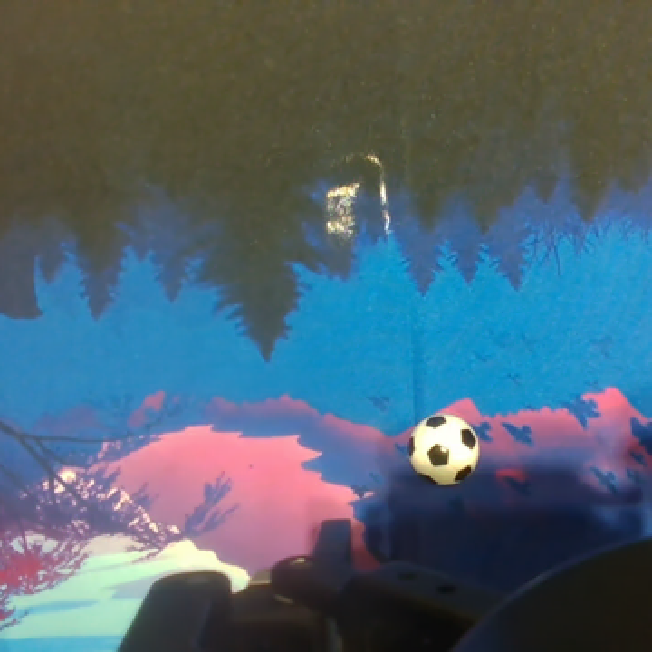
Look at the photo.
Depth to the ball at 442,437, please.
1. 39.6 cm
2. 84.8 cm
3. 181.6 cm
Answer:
1
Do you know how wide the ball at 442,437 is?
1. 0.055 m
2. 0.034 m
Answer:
2
